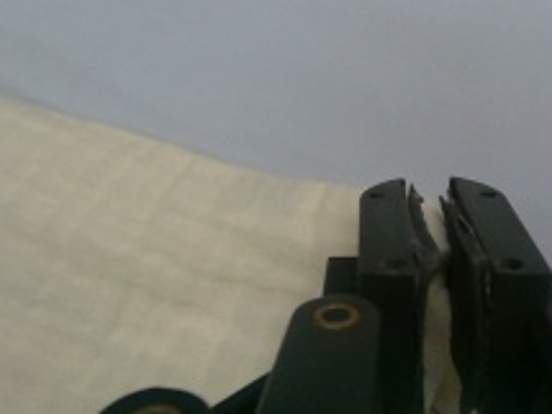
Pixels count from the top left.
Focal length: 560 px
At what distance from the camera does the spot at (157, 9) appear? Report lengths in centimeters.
17.5 cm from the camera.
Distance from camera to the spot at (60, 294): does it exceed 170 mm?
No
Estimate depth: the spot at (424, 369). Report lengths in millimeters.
82 mm, roughly.
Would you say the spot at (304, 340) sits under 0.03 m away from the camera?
No
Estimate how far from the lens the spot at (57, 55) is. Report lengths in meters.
I'd say 0.174 m.
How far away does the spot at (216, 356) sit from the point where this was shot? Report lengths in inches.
Its depth is about 3.8 in.
